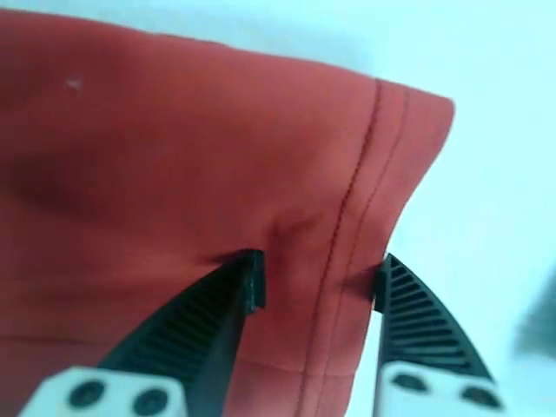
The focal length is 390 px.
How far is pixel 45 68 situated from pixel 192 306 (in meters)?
0.07

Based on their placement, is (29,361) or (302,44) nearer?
(302,44)

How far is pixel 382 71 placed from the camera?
11.3 cm

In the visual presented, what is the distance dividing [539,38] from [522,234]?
62 mm

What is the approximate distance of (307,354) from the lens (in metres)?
0.13

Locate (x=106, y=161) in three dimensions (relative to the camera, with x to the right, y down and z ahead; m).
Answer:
(-0.053, -0.014, 0.116)

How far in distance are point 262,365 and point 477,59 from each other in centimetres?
11.6

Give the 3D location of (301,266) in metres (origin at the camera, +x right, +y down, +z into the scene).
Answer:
(0.005, 0.018, 0.124)

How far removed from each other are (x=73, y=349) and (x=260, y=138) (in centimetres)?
9.9

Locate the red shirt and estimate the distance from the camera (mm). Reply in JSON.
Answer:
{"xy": [175, 174], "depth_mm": 118}

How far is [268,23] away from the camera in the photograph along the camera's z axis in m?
0.11

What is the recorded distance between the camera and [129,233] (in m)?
0.12

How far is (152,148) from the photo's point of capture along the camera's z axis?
11.5 cm

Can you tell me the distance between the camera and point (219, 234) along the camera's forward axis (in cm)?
12.7

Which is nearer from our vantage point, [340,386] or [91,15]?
[91,15]

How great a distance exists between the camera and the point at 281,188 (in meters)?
0.12

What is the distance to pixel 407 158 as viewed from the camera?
4.41 inches
